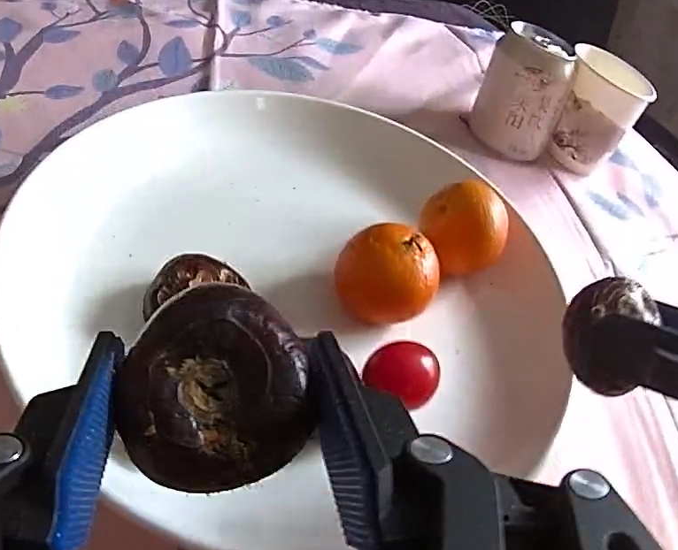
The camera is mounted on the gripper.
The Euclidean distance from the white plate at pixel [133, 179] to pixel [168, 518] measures 17.4 cm.
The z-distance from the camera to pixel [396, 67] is 44.7 cm.
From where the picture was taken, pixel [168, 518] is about 14.0 cm away.
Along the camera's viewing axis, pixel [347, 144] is 31.5 cm out.
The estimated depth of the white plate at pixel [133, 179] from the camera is 25.4 cm.
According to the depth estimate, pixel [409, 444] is 8.7 cm from the camera.
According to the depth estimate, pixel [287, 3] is 48.3 cm from the camera.
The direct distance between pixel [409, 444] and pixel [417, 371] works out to 12.1 cm.
